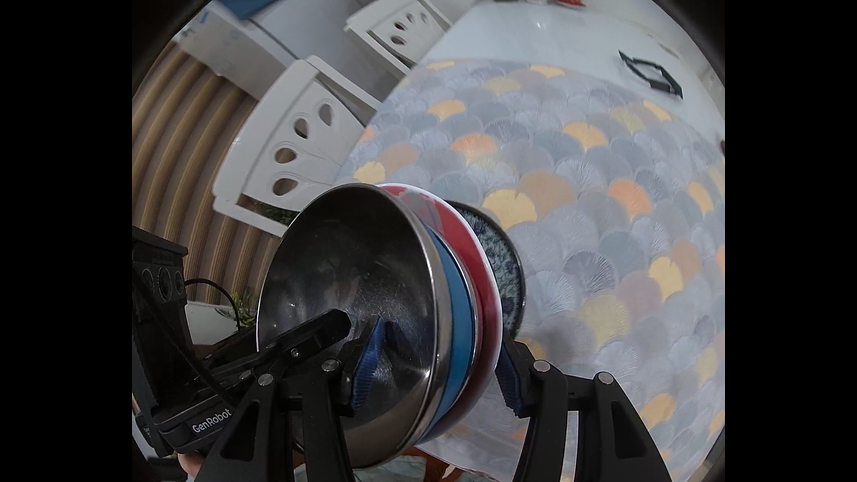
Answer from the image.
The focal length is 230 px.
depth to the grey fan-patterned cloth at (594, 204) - 17.8 centimeters
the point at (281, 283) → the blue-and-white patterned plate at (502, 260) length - 17.2 centimeters
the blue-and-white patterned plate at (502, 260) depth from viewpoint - 18.5 centimeters
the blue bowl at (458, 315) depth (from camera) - 7.8 centimeters
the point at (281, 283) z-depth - 13.2 centimeters
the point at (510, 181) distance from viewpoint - 21.6 centimeters
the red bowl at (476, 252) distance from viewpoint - 9.7 centimeters
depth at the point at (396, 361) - 11.2 centimeters
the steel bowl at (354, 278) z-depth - 12.8 centimeters
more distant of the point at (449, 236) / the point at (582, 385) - the point at (449, 236)
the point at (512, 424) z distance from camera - 16.7 centimeters
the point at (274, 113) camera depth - 27.4 centimeters
